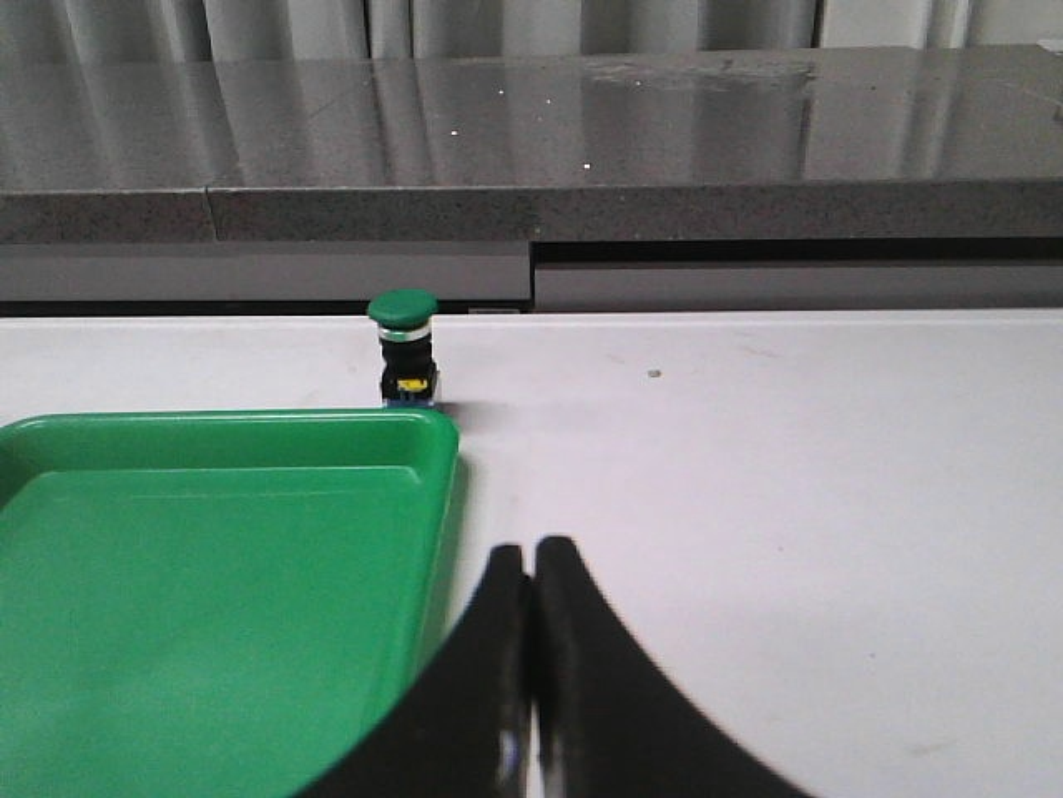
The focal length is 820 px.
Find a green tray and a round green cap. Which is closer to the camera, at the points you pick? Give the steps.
Green tray: pixel (216, 574), depth ≈ 37.4 cm
Round green cap: pixel (404, 308), depth ≈ 44.0 cm
Depths: 37.4 < 44.0
Closer: green tray
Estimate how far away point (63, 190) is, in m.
0.580
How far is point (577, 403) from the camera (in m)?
0.495
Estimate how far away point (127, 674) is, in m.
0.325
